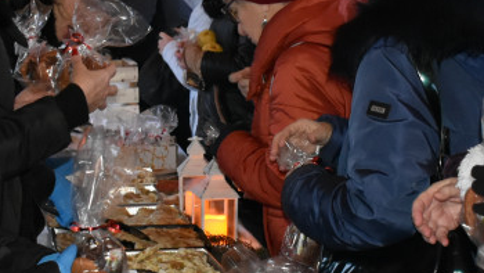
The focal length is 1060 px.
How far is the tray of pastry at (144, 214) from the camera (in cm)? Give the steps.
Edges: (108, 219), (189, 218)
Real size: about 30.7 cm
Size in the image = sqrt((189 - 108)^2 + (219 - 218)^2) = 81 px
Distance from the camera = focal length * real size / size in the image = 1060 * 30.7 / 81 = 401.8 cm
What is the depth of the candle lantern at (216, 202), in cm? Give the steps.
Edges: (220, 172), (217, 236)
Real size: about 24.4 cm
Size in the image = sqrt((220 - 217)^2 + (236 - 172)^2) = 64 px
Distance from the camera = focal length * real size / size in the image = 1060 * 24.4 / 64 = 404.1 cm
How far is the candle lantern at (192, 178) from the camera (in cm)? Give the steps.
Edges: (202, 145), (181, 209)
Real size: about 27.6 cm
Size in the image = sqrt((202 - 181)^2 + (209 - 145)^2) = 67 px
Distance from the camera = focal length * real size / size in the image = 1060 * 27.6 / 67 = 436.7 cm
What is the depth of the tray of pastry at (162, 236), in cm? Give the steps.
Edges: (114, 233), (203, 235)
Real size: about 30.6 cm
Size in the image = sqrt((203 - 114)^2 + (235 - 233)^2) = 89 px
Distance from the camera = focal length * real size / size in the image = 1060 * 30.6 / 89 = 364.4 cm
